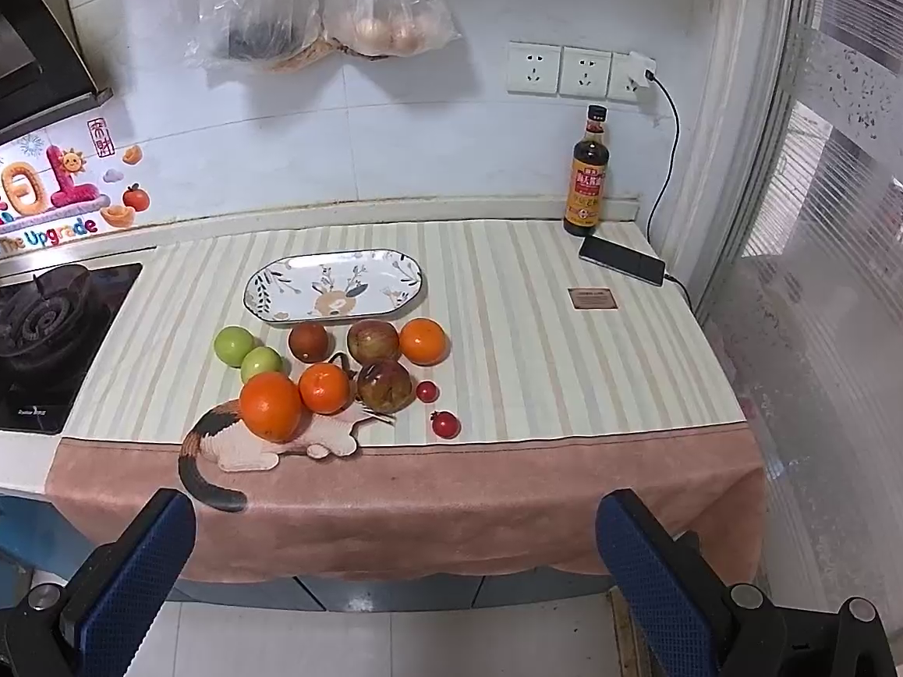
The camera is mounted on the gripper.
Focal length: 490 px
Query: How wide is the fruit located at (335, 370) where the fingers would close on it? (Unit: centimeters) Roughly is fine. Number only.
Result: 7
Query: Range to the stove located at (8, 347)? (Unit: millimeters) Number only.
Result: 684
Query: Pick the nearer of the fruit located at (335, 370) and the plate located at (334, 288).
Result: fruit
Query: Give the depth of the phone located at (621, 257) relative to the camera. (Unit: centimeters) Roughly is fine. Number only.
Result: 78
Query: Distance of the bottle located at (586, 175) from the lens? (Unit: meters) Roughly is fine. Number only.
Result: 0.74
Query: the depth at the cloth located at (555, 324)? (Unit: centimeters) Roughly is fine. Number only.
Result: 69
